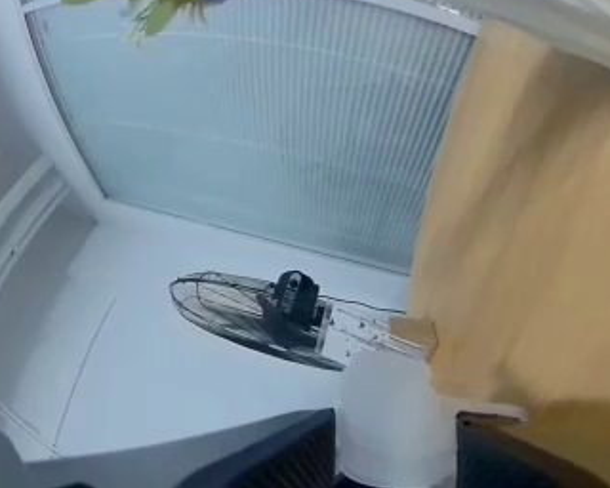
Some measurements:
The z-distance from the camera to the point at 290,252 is 58.8 in.
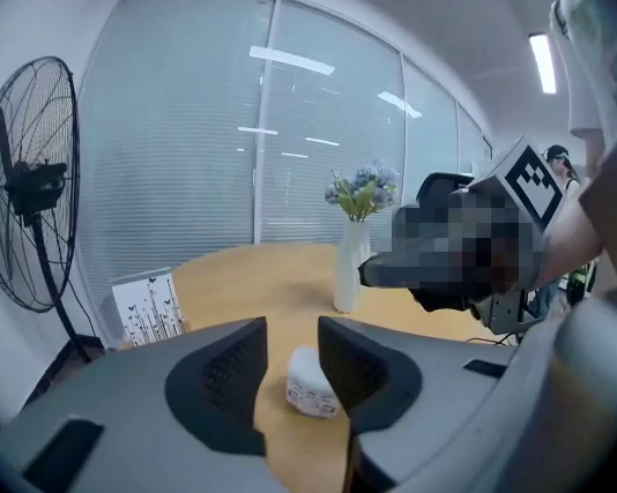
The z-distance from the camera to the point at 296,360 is 7.4 in.
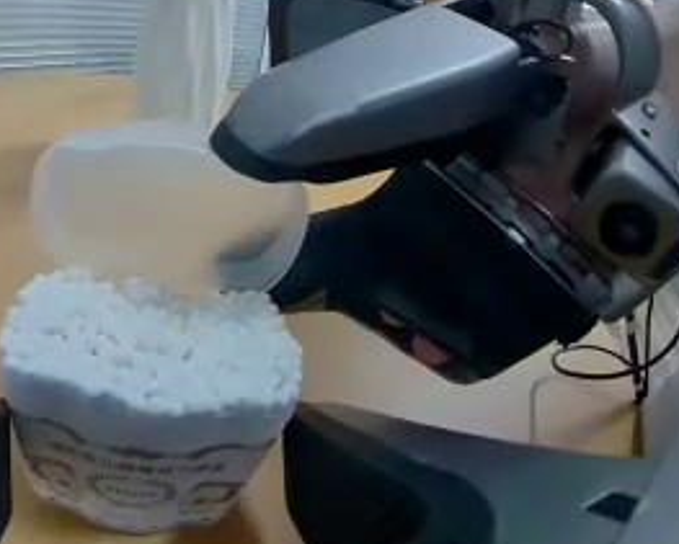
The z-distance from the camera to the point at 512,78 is 4.5 in.
